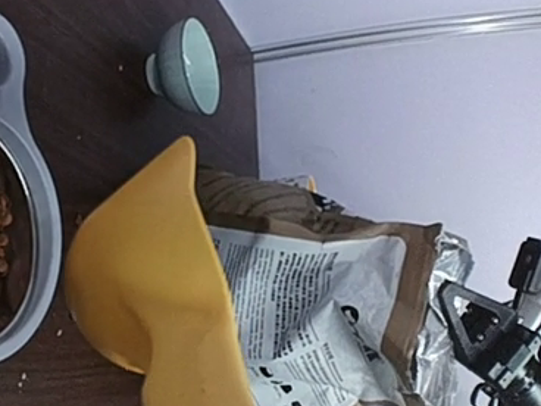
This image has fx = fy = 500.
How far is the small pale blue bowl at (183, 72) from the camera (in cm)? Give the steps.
True size ≈ 9.4 cm
Edges: (183, 21), (183, 109)
Apparent size = 109 − 21 = 88 px
Depth = focal length × true size ÷ apparent size = 500 × 9.4 ÷ 88 = 53.4 cm
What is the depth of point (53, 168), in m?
0.373
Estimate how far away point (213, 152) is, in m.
0.733
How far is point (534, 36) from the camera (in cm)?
87.6
